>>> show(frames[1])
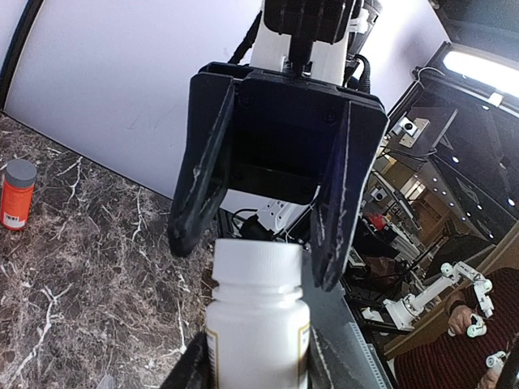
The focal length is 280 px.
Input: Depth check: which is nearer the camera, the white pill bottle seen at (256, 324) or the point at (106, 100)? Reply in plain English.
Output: The white pill bottle seen at (256, 324).
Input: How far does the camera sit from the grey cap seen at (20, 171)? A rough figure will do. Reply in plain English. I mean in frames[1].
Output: Somewhere near 306 mm.
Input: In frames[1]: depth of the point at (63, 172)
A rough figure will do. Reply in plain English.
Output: I'd estimate 514 mm.
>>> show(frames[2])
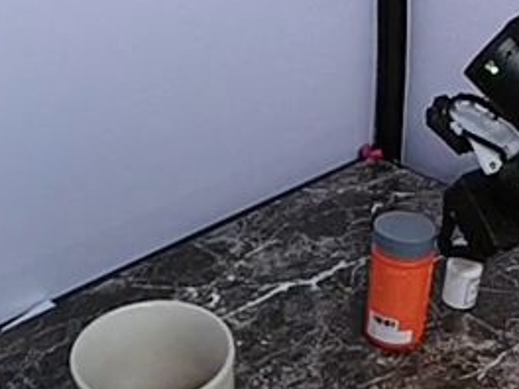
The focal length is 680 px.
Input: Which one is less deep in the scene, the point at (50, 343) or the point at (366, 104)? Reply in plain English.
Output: The point at (50, 343) is closest.
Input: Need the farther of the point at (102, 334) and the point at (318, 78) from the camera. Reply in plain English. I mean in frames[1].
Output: Probably the point at (102, 334).
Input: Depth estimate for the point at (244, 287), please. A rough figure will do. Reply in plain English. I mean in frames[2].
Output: Close to 651 mm.
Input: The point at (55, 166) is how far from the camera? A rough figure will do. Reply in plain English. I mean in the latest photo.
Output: 626 mm, roughly.
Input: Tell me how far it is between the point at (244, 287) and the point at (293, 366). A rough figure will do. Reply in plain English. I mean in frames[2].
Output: Straight line: 124 mm.
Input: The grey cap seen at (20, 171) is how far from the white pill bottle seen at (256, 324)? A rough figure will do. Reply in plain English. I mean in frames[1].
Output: roughly 418 mm
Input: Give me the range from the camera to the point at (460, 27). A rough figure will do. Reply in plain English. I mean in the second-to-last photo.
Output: Approximately 1919 mm.
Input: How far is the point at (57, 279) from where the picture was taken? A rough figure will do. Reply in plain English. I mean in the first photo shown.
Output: Roughly 341 mm.
